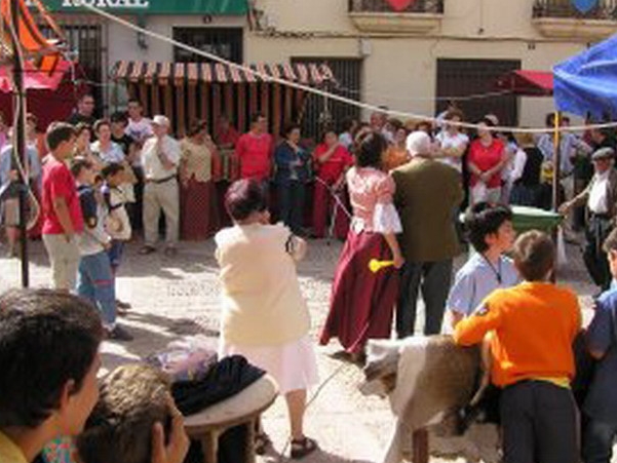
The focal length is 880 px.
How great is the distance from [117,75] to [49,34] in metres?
2.40

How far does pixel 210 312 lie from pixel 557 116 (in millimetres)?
3572

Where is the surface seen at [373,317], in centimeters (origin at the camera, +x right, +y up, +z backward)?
(45, -61, -619)

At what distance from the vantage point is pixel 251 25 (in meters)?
17.0

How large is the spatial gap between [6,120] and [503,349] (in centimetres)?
1149

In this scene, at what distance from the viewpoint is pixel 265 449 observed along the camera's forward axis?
489cm

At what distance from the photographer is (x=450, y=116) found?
11392mm

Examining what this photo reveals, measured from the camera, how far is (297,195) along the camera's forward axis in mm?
11872

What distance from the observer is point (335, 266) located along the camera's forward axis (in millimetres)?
10218

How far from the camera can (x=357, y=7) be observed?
17.2 meters

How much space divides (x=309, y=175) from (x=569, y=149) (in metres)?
3.99

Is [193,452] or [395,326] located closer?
[193,452]

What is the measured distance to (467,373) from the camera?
365 cm

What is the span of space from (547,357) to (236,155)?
343 inches

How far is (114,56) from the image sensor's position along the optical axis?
54.9 feet

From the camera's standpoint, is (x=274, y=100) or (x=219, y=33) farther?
(x=219, y=33)

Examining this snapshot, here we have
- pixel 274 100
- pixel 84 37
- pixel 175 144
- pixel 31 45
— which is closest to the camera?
pixel 31 45

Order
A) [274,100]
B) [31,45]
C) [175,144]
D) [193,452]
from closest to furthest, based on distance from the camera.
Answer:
[193,452] < [31,45] < [175,144] < [274,100]

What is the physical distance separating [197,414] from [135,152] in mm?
8769

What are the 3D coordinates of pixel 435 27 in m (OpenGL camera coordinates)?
(2.57, 4.12, -17.66)

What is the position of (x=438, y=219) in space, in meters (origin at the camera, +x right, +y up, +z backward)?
(0.88, 0.08, -5.95)

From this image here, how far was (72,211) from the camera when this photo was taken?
21.2ft

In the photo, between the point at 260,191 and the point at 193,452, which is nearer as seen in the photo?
the point at 193,452
